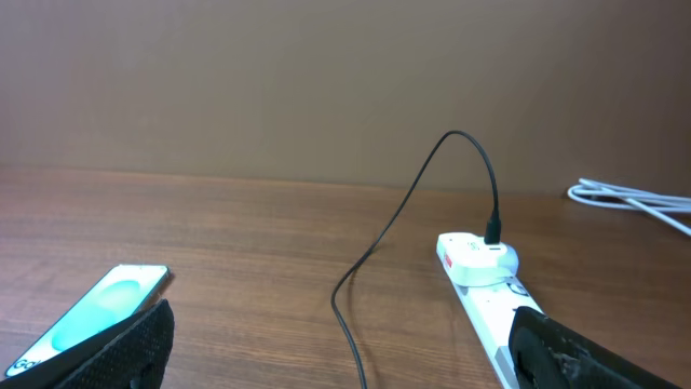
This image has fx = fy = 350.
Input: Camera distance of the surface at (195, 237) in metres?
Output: 0.48
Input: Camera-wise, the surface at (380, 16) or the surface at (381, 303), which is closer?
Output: surface at (381, 303)
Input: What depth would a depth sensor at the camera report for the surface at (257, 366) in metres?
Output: 0.30
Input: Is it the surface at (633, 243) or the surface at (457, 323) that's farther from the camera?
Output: surface at (633, 243)
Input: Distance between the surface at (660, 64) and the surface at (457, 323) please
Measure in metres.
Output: 0.51
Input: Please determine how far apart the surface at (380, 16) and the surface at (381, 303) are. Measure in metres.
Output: 0.42
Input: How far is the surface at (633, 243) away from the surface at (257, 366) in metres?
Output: 0.50
